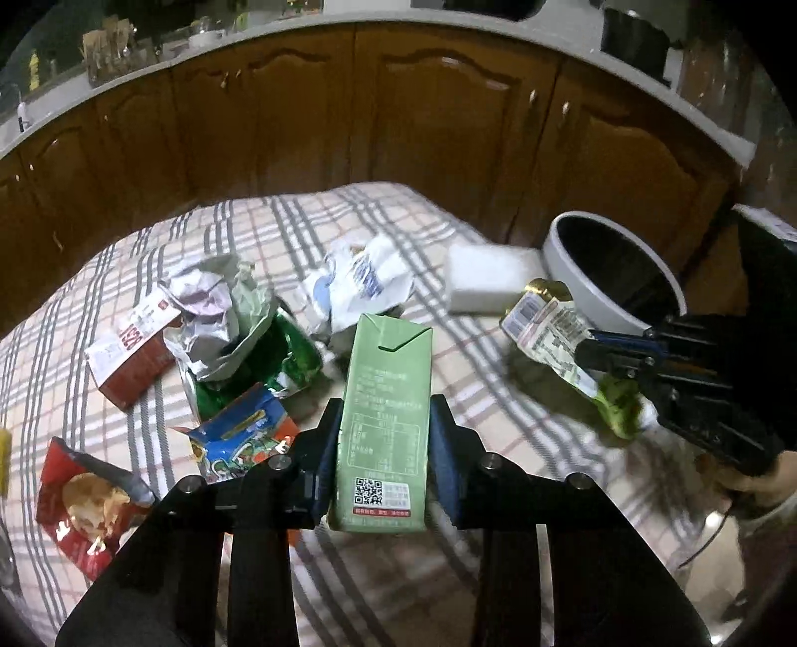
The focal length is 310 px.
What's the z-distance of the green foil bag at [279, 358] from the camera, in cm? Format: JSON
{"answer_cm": 14.6}
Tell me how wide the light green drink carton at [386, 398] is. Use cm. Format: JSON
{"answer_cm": 3.1}
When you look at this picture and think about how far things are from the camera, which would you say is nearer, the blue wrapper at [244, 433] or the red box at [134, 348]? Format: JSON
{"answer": "blue wrapper"}
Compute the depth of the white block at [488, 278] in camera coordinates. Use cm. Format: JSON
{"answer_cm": 20.8}
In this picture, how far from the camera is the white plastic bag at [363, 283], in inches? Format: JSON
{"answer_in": 5.3}
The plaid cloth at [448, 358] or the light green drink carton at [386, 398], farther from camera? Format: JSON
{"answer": "plaid cloth"}
